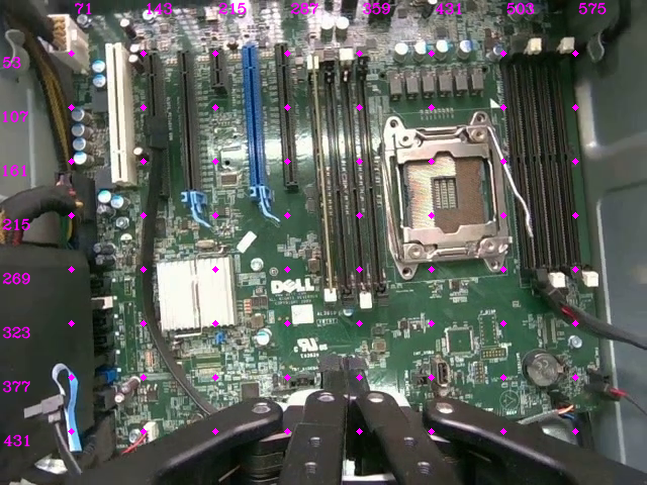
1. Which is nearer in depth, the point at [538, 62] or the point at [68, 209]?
The point at [68, 209]
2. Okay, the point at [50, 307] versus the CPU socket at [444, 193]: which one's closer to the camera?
The point at [50, 307]
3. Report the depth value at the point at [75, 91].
9.9 inches
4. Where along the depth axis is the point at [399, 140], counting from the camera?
9.8 inches
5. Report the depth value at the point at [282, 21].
10.1 inches
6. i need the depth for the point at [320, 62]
9.7 inches
